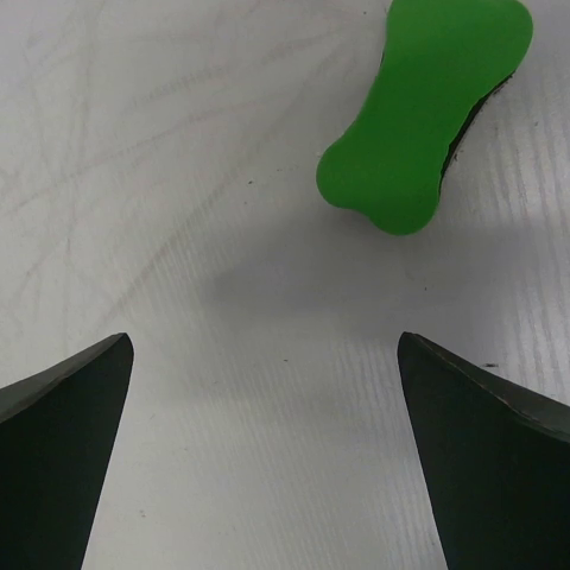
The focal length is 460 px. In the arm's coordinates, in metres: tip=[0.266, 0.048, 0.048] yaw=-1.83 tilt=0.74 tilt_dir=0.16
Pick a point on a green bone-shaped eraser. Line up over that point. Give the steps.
Green bone-shaped eraser: at (426, 119)
Spot straight below the gripper: (298, 314)
Offset right in the image ≈ 0.045 m
Offset up in the image ≈ 0.070 m
Image right, in the arm's axes = (cos(yaw), sin(yaw)) = (cos(-1.83), sin(-1.83)) = (-0.256, -0.967)
Image up, in the arm's axes = (-sin(yaw), cos(yaw)) = (0.967, -0.256)
Move = offset right * image right + offset up * image up = 0.045 * (-0.256, -0.967) + 0.070 * (0.967, -0.256) = (0.056, -0.061) m
Target = tip + move = (0.266, 0.048) + (0.056, -0.061) = (0.322, -0.013) m
Length of the move = sqrt(0.056^2 + (-0.061)^2) = 0.083 m
Already lined up (within 0.02 m)? 0.083 >= 0.02, so no
